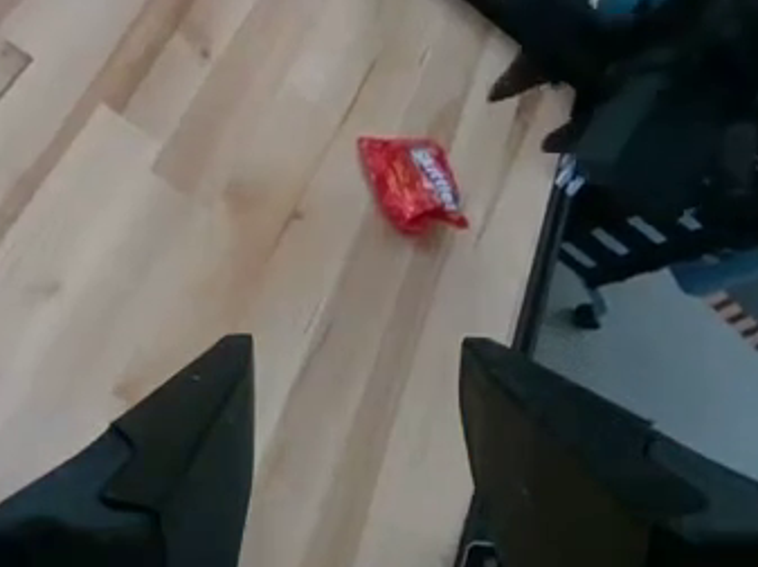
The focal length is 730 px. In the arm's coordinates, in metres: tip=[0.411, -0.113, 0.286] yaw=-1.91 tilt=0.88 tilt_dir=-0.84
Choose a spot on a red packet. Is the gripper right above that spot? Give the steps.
Red packet: at (412, 185)
Going straight down, the gripper lands at: (14, 486)
Error right in the image ≈ 0.228 m
Error up in the image ≈ 0.202 m
Image right, in the arm's axes = (cos(yaw), sin(yaw)) = (cos(-1.91), sin(-1.91)) = (-0.333, -0.943)
Image up, in the arm's axes = (-sin(yaw), cos(yaw)) = (0.943, -0.333)
Move = error right * image right + error up * image up = 0.228 * (-0.333, -0.943) + 0.202 * (0.943, -0.333) = (0.115, -0.282) m
Target = tip + move = (0.411, -0.113) + (0.115, -0.282) = (0.526, -0.395) m
Distance to move = sqrt(0.115^2 + (-0.282)^2) = 0.305 m
Lined up (within 0.02 m)? 0.305 >= 0.02, so no
